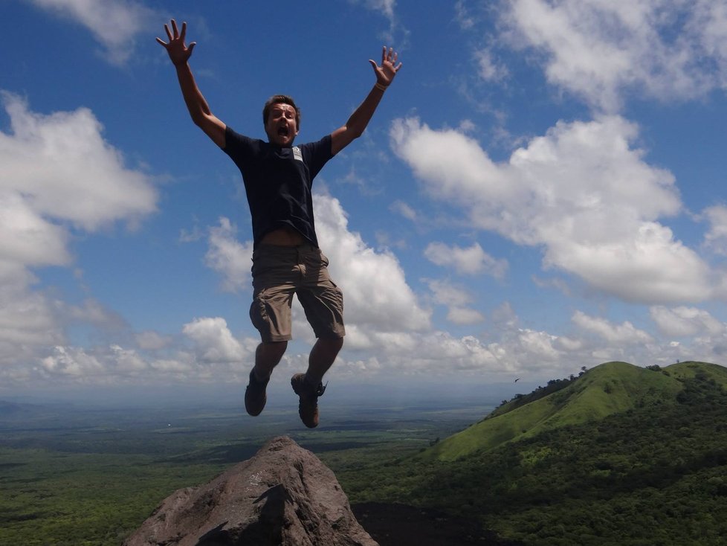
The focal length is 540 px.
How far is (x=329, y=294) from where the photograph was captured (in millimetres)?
7336

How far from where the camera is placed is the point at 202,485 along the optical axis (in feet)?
39.1

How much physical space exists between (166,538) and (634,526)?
8711 centimetres

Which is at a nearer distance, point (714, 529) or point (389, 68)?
point (389, 68)

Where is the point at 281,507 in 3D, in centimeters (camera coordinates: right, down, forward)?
(-136, 389, 888)

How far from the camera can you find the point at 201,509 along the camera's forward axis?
10078mm

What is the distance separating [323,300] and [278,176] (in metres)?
1.75

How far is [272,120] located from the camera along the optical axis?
23.9 ft

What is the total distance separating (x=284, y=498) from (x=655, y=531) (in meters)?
84.7

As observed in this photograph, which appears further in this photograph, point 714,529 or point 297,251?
point 714,529

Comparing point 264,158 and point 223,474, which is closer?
point 264,158

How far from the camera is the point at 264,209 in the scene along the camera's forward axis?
7008mm

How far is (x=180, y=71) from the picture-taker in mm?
6504

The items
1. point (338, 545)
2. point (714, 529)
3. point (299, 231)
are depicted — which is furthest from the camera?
point (714, 529)

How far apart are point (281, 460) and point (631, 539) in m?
82.3

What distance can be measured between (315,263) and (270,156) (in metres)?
1.54

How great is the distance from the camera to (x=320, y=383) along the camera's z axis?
7.76 meters

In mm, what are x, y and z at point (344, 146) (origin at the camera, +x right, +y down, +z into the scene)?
(-275, -1840, 7770)

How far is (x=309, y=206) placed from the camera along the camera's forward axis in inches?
287

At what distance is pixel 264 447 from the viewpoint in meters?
11.2

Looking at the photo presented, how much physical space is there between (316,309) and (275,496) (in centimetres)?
377

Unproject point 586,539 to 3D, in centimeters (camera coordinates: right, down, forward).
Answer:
(3263, 3892, 7819)

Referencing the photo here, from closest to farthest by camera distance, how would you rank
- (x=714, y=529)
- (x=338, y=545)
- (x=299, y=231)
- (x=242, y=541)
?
(x=299, y=231) < (x=242, y=541) < (x=338, y=545) < (x=714, y=529)
